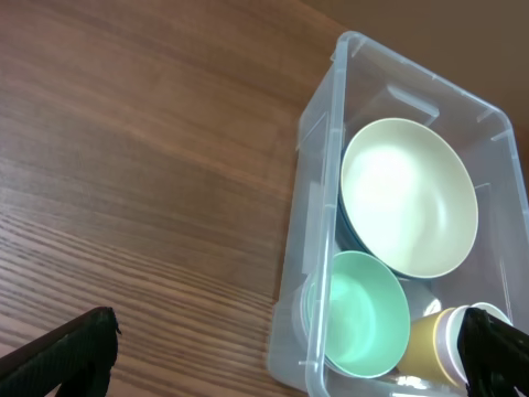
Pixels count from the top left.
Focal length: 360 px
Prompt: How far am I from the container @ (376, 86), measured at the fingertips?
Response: 42.3 cm away.

